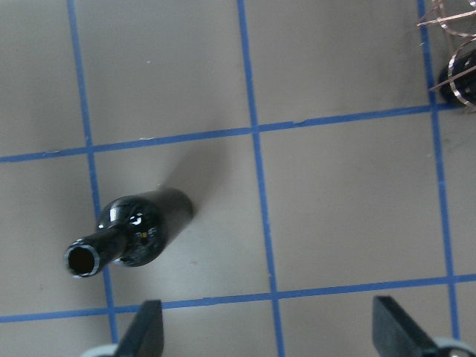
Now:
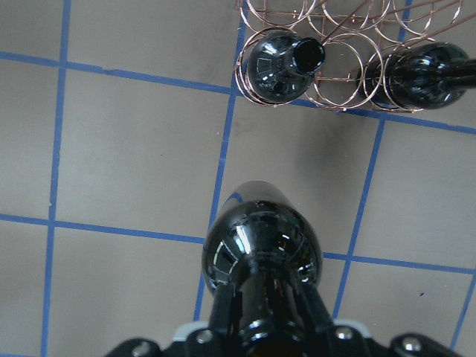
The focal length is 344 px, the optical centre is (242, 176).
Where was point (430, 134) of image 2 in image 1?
out of view
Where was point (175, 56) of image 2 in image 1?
[363, 90]
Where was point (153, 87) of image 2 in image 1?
[349, 127]
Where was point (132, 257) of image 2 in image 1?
[366, 317]
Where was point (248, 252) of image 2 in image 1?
out of view
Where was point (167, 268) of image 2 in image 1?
hidden
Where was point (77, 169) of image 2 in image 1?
[290, 232]
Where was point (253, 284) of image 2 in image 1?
moved
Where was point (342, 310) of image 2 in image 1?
out of view
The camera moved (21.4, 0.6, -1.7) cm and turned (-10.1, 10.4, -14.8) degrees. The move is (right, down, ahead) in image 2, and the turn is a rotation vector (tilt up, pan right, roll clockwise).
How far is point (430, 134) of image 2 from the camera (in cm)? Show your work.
In image 1: out of view, so can't triangulate
Estimated depth: about 54.5 cm
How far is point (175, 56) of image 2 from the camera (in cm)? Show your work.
In image 1: (363, 90)
Lens distortion: small
Corrected for the turn = (363, 90) rotated by (10.1, -10.4, 14.8) degrees = (327, 56)
Parallax in x = 327 - 175 = 152 px
Pixels from centre = 327 - 242 = 85 px
Depth = (focal length * move right - pixels from centre * move ahead) / parallax = (344 * 21.4 - 85 * (-1.7)) / 152 = (7361.6 - (-144.5)) / 152 = 7506.1 / 152 = 49.4 cm
